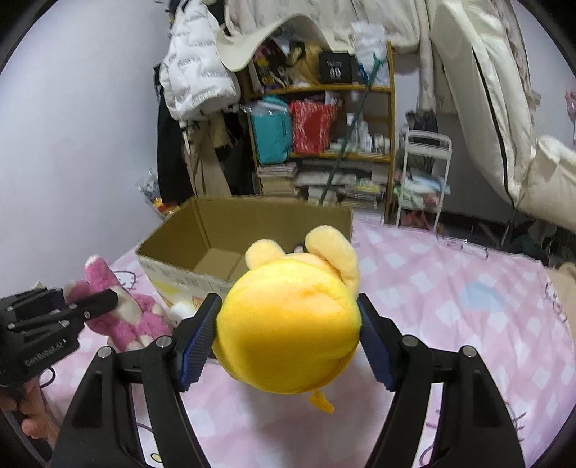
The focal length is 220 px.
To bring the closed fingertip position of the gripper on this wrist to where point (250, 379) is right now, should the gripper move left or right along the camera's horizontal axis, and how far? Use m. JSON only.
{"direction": "left", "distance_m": 0.019}

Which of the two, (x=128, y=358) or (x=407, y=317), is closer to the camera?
(x=128, y=358)

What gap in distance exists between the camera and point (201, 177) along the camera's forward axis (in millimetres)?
1104

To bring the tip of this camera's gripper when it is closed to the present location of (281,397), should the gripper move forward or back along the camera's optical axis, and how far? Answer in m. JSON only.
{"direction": "forward", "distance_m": 0.062}

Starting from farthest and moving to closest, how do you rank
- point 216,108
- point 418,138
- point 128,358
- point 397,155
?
point 397,155 > point 216,108 > point 418,138 > point 128,358

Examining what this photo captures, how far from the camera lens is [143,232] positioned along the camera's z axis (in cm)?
113.8

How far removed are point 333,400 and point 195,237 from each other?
311 millimetres

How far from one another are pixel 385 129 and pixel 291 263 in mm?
1170

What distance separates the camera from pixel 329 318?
89mm

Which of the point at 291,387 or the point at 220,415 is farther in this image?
the point at 220,415

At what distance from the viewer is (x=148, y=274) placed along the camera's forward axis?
0.240 m

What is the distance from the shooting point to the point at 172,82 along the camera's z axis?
2.087ft

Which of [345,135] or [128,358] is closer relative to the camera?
[128,358]

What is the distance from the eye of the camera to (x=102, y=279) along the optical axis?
14.9 cm

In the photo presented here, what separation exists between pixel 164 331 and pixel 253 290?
164mm

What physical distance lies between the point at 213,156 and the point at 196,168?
0.367 feet

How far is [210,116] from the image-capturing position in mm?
971

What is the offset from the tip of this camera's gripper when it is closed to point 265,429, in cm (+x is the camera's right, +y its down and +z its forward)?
(-2.2, 15.5, 3.3)

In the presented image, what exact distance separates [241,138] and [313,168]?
456mm

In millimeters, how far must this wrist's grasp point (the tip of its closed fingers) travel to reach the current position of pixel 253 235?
221

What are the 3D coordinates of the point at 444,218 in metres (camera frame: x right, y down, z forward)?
(0.963, -0.128, 1.108)

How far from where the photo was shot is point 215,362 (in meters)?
0.227

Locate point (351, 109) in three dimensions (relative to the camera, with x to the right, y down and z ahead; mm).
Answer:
(332, -664, 963)

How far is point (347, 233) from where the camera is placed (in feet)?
0.824

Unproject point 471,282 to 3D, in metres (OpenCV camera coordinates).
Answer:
(0.311, 0.073, 0.273)

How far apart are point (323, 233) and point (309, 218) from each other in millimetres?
190

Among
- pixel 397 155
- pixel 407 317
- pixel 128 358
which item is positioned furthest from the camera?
pixel 397 155
